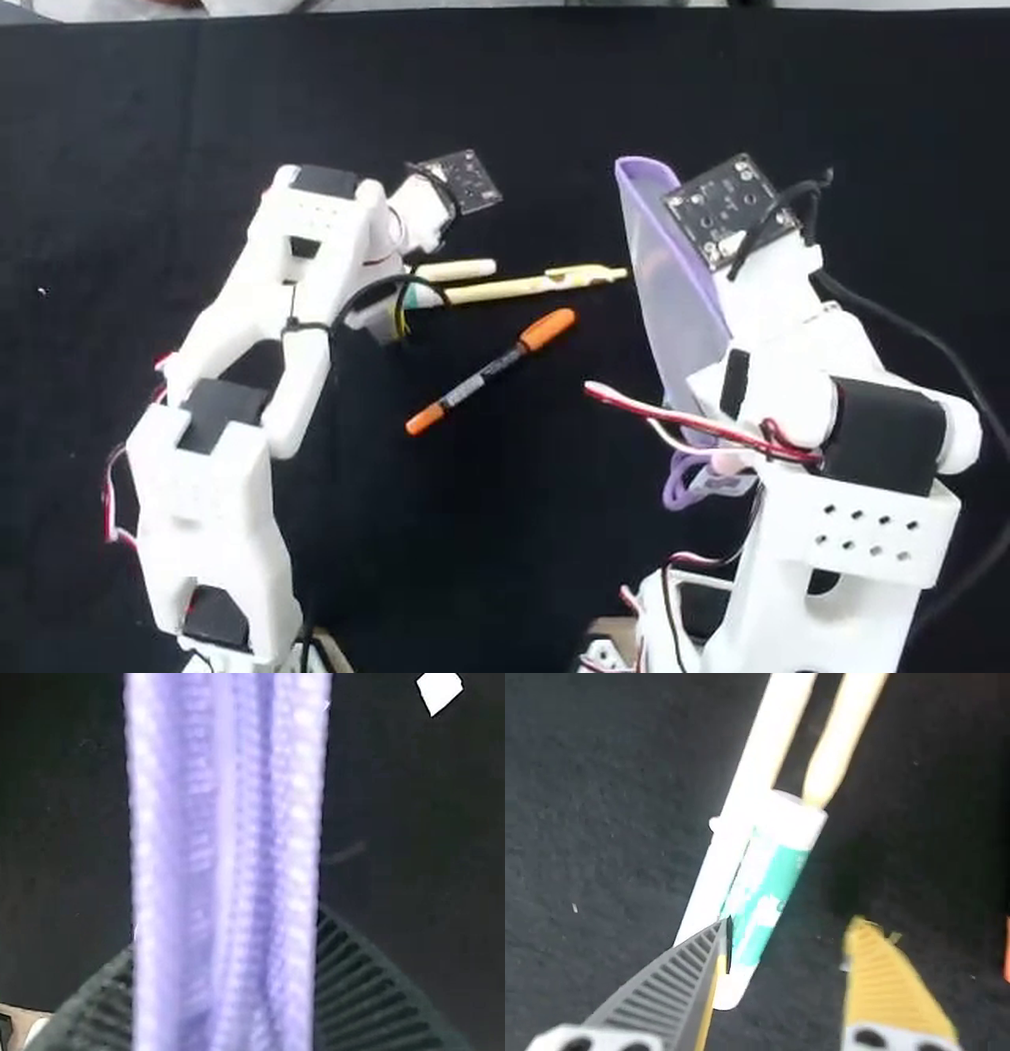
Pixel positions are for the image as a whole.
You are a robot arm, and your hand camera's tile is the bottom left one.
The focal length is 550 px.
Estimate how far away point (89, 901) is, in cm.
26.3
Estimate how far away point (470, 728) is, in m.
0.302
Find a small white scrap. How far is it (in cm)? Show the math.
Position in the image: (439, 683)
Edges: (425, 673), (450, 700)
Apparent span = √((450 − 425)² + (700 − 673)²) = 37 px
True span ≈ 2.0 cm
Distance from the camera = focal length × true span / apparent span = 550 × 2.0 / 37 = 29.7 cm
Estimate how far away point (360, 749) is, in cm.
28.8
